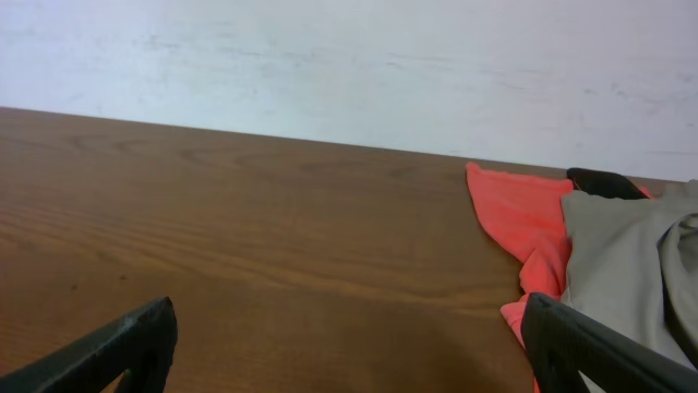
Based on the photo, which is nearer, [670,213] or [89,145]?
[670,213]

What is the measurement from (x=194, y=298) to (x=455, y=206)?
0.325m

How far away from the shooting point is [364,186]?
494 millimetres

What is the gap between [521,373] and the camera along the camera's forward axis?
0.268m

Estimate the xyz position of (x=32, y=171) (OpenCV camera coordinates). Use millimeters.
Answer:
(-422, -31, 472)

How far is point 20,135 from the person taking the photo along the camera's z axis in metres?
0.566

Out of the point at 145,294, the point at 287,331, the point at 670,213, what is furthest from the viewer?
the point at 670,213

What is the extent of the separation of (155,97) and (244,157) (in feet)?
0.719

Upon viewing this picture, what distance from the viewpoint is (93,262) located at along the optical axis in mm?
337

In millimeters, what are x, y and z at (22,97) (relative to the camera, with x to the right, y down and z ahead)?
(-604, -182, 655)

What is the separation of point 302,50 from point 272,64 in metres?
0.055

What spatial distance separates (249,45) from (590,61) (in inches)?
19.66

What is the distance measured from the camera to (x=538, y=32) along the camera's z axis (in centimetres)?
48.5

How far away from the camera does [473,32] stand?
494mm

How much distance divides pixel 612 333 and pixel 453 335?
24.2 centimetres

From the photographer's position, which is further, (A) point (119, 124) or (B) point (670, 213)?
(A) point (119, 124)

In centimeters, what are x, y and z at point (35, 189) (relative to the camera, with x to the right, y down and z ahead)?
(-38.7, -0.7, 43.6)

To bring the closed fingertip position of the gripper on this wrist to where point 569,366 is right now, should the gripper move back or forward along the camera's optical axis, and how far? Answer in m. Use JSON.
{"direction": "back", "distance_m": 0.019}

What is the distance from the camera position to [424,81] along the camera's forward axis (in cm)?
53.4

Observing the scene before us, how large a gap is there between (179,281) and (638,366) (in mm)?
337

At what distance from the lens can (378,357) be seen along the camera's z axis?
0.273 metres

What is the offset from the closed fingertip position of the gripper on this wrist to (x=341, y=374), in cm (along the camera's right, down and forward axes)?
(-0.3, 9.7, 16.4)

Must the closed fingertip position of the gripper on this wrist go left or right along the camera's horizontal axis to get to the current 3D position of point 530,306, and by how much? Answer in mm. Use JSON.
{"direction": "right", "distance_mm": 49}

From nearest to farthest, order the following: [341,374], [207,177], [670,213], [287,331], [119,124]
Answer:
[341,374]
[287,331]
[670,213]
[207,177]
[119,124]

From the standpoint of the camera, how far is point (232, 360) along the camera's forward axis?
0.861ft

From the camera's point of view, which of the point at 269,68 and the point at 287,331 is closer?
the point at 287,331

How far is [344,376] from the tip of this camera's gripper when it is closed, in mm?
190
